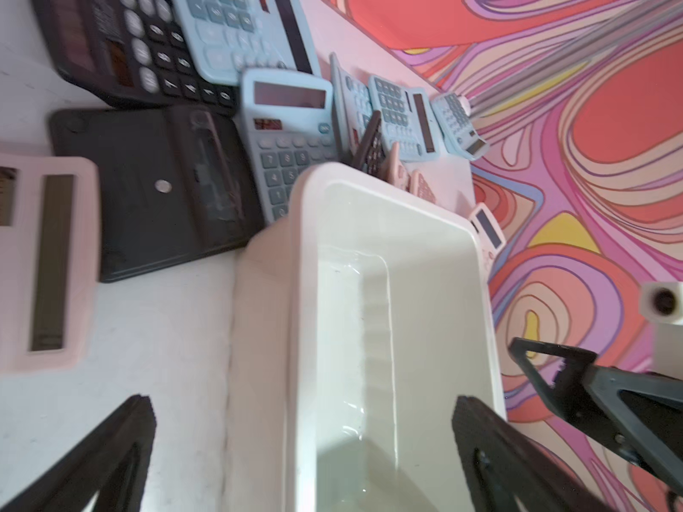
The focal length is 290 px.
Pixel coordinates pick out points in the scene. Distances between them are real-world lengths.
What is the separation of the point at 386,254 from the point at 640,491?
24.47 inches

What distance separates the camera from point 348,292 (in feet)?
1.166

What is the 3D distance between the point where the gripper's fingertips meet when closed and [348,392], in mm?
257

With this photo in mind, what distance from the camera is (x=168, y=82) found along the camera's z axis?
224mm

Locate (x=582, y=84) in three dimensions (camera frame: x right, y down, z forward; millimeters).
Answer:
(477, -321, 608)

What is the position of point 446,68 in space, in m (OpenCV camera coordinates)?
(0.221, -0.376, 0.629)

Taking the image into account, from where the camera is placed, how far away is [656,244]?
0.530m

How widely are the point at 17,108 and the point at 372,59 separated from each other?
45.6 centimetres

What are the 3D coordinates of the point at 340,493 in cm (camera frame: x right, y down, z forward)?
(-0.2, 23.2, 30.3)

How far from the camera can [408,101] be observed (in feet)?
1.578

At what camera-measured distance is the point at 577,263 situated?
60.2cm

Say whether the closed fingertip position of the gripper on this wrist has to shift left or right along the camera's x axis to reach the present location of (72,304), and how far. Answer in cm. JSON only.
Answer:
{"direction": "left", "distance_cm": 15.1}

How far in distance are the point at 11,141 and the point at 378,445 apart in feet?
1.322

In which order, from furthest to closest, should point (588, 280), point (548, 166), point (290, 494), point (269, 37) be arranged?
point (548, 166), point (588, 280), point (269, 37), point (290, 494)

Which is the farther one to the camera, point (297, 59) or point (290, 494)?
point (297, 59)

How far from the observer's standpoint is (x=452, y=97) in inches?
25.24

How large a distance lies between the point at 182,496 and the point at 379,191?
256 mm

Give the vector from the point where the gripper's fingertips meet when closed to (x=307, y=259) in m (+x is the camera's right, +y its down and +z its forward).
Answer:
(-0.010, -0.047, 0.047)

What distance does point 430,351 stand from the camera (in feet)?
1.004

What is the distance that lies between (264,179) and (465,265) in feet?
0.704

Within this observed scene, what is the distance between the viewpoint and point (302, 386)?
5.15 inches

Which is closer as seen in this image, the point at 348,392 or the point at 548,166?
the point at 348,392

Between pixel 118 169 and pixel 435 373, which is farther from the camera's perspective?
pixel 435 373

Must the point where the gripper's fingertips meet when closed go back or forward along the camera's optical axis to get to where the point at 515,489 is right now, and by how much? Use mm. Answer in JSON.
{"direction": "back", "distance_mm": 19}

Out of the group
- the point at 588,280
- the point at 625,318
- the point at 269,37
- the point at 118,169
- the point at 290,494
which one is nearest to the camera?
the point at 290,494

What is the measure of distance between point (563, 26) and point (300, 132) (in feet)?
1.946

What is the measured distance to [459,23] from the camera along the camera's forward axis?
0.527 metres
